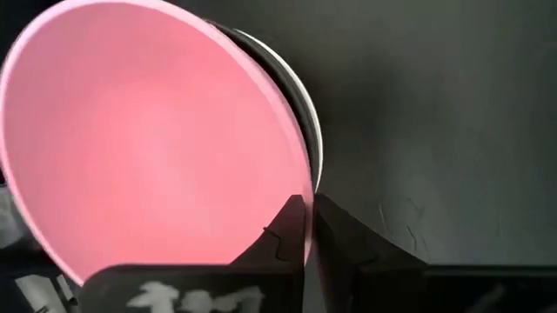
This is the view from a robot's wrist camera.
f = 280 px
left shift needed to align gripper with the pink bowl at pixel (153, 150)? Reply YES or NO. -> YES
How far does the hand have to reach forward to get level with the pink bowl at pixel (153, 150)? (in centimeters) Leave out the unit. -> 6.2
